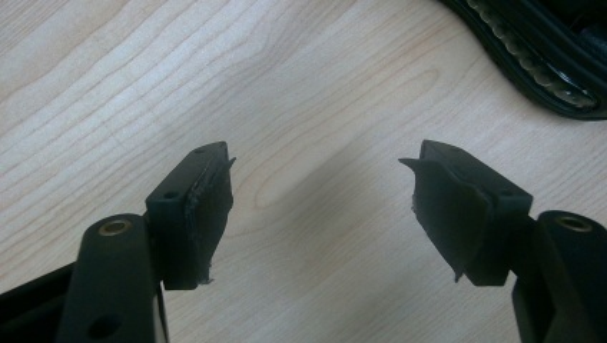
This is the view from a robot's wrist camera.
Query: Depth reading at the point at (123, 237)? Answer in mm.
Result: about 68 mm
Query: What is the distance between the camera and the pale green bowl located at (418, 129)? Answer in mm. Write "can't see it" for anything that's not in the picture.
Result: can't see it
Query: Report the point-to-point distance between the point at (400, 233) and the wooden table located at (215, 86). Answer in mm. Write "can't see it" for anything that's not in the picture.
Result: about 111 mm
